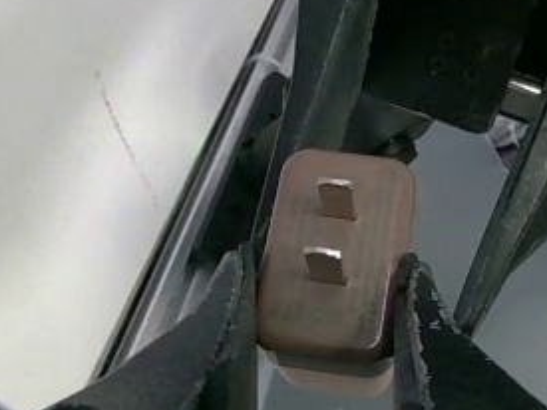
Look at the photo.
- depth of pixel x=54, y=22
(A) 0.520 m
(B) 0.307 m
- A
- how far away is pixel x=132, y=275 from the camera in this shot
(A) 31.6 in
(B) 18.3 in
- B
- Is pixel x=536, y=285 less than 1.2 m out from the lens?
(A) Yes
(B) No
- A
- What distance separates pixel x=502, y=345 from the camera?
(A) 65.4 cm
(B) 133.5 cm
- A
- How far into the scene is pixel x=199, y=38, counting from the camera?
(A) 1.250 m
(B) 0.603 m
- B
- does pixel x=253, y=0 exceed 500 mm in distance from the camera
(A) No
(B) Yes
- B
